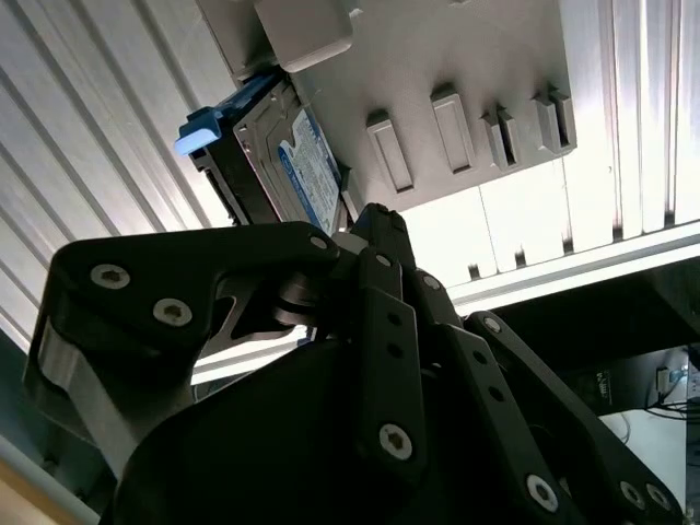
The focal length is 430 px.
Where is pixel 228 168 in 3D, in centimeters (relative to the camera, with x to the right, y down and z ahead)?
(-4.8, -3.6, 17.0)

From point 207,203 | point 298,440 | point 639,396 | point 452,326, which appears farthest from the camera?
point 639,396

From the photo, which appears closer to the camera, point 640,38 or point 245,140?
point 245,140

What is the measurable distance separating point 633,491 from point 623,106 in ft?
0.994

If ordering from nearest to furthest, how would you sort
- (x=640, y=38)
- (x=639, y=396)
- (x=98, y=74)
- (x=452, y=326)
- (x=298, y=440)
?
(x=298, y=440)
(x=452, y=326)
(x=640, y=38)
(x=98, y=74)
(x=639, y=396)

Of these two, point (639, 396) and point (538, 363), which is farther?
point (639, 396)

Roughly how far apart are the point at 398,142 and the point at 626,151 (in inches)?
6.67

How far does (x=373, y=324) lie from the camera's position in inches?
3.45

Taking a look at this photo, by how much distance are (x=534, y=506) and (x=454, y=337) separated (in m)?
0.039

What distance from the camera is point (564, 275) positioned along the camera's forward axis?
1.234 feet

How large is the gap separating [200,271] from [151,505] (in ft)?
0.142

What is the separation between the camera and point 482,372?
0.284ft

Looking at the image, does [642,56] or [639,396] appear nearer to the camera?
[642,56]

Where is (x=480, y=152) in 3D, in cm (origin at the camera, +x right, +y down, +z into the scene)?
(9.5, -7.8, 31.1)

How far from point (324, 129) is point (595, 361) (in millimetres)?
1094

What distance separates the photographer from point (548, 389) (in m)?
0.096

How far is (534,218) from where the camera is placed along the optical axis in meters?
0.348

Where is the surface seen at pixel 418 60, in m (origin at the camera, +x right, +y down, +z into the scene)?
(0.045, -0.131, 0.283)

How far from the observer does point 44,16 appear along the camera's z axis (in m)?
0.282

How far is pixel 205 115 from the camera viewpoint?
0.159 m

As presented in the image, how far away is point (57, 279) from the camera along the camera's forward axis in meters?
0.072

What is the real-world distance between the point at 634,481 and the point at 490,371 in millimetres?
32

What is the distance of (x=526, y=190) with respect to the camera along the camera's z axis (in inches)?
13.23
